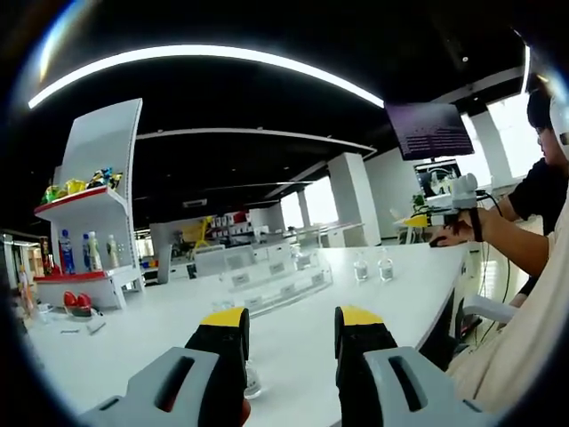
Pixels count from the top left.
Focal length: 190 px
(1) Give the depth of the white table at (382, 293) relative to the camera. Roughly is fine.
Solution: 41 centimetres
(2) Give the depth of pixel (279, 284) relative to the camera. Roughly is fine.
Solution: 52 centimetres
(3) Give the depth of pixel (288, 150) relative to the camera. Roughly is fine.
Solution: 430 centimetres
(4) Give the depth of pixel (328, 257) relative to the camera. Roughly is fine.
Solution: 106 centimetres
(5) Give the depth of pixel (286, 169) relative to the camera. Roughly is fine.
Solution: 533 centimetres
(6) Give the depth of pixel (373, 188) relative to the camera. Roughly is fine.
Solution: 532 centimetres
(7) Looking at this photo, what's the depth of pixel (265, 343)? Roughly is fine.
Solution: 30 centimetres
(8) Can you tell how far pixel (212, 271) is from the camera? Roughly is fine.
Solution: 118 centimetres
